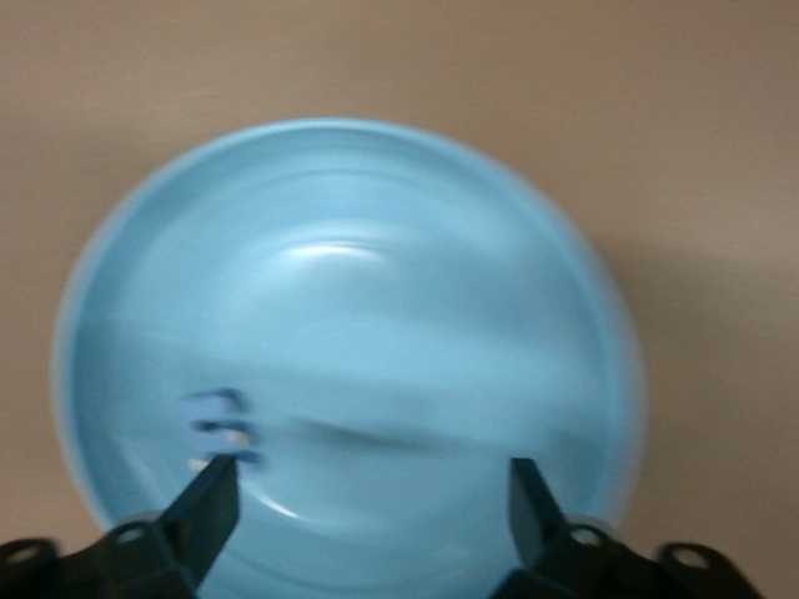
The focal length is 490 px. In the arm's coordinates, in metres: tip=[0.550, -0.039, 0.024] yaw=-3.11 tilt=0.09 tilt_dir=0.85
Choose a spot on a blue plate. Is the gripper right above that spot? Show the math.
Blue plate: at (375, 200)
Spot straight below the gripper: (381, 452)
Error right in the picture ≈ 0.000 m
Error up in the picture ≈ 0.097 m
Picture right, in the arm's axes = (cos(yaw), sin(yaw)) = (cos(-3.11), sin(-3.11)) = (-1.000, -0.032)
Picture up, in the arm's axes = (-sin(yaw), cos(yaw)) = (0.032, -1.000)
Move = error right * picture right + error up * picture up = 0.000 * (-1.000, -0.032) + 0.097 * (0.032, -1.000) = (0.003, -0.097) m
Goal = tip + move = (0.550, -0.039) + (0.003, -0.097) = (0.553, -0.136) m
Length of the move = sqrt(0.003^2 + (-0.097)^2) = 0.097 m
Lined up (within 0.02 m)? 0.097 >= 0.02, so no
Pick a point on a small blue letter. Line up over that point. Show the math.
Small blue letter: at (219, 424)
Spot straight below the gripper: (381, 452)
Error right in the picture ≈ -0.064 m
Error up in the picture ≈ 0.013 m
Picture right, in the arm's axes = (cos(yaw), sin(yaw)) = (cos(-3.11), sin(-3.11)) = (-1.000, -0.032)
Picture up, in the arm's axes = (-sin(yaw), cos(yaw)) = (0.032, -1.000)
Move = error right * picture right + error up * picture up = -0.064 * (-1.000, -0.032) + 0.013 * (0.032, -1.000) = (0.064, -0.011) m
Goal = tip + move = (0.550, -0.039) + (0.064, -0.011) = (0.614, -0.050) m
Length of the move = sqrt(0.064^2 + (-0.011)^2) = 0.065 m
Already lined up (within 0.02 m)? 0.065 >= 0.02, so no
